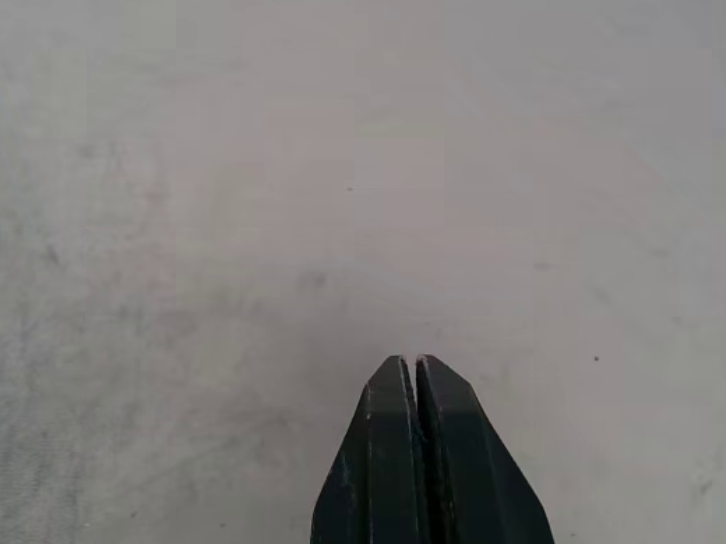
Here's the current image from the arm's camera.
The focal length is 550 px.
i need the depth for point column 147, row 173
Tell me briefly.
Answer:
Relative to the camera, point column 147, row 173 sits at a depth of 15.9 cm.
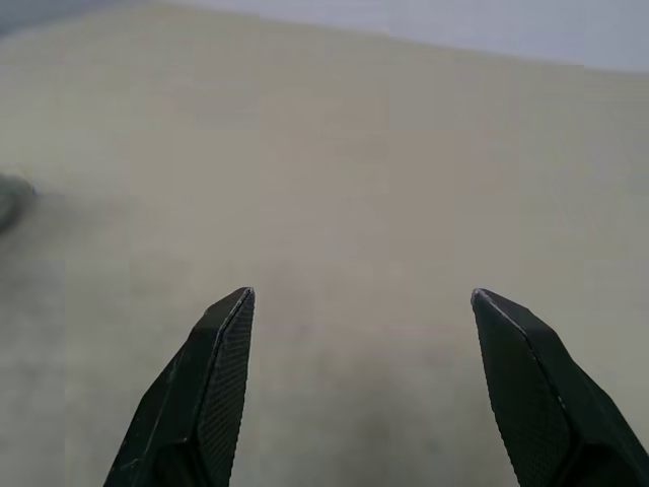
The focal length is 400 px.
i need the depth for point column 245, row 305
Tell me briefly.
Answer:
Relative to the camera, point column 245, row 305 sits at a depth of 9.5 cm.
